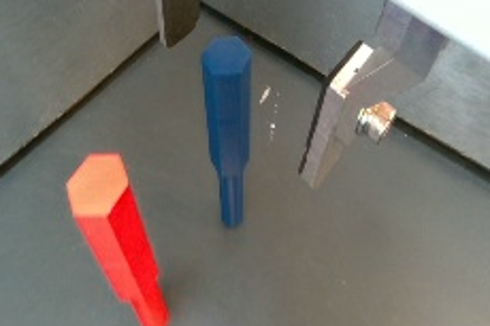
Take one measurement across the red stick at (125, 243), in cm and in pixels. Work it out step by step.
True size ≈ 2.0 cm
Endpoints: (95, 254), (145, 237)
Size in pixels = √((145 − 95)² + (254 − 237)²) = 53 px
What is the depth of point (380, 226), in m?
0.216
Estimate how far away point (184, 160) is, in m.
0.252
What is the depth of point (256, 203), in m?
0.230
